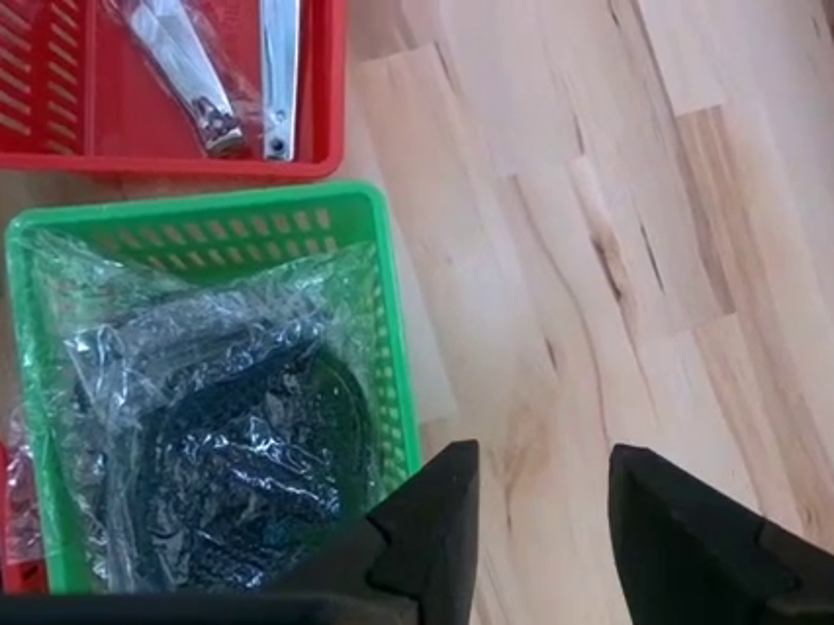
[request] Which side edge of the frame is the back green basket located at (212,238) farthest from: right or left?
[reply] Right
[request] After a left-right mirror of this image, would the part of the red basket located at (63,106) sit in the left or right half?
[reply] Right
